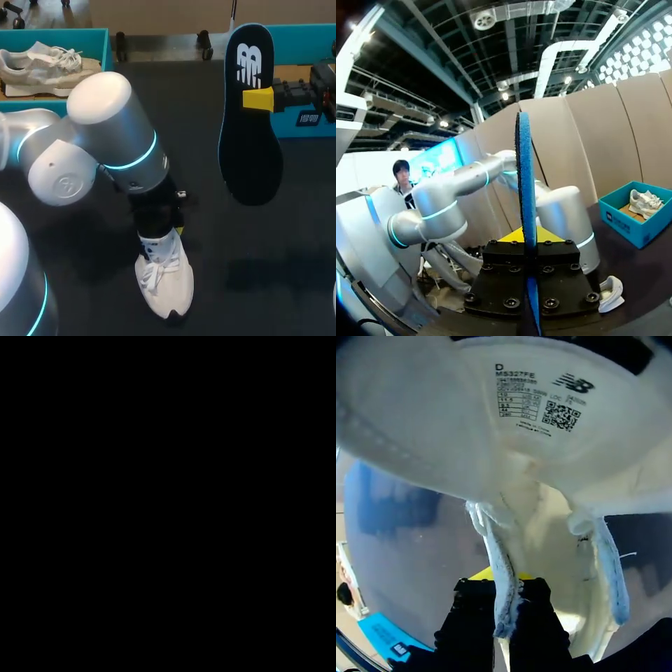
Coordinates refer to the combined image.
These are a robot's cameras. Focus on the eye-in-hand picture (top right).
[request] Does the spot at (452, 122) appear deeper in the image than the spot at (569, 64)?
[reply] Yes.
[request] Work out how far the spot at (603, 140) is from the camera's viewpoint. Tell me briefly.
[reply] About 165 cm from the camera.
[request] Is it more than 200 cm from the camera to the spot at (612, 59)?
[reply] Yes.
[request] How far is the spot at (460, 128) away from the spot at (613, 182)? Tell me briefly.
[reply] Best guess: 670 cm.
[request] How far is the spot at (613, 182) from where the picture was taken? Tell me briefly.
[reply] The depth is 169 cm.
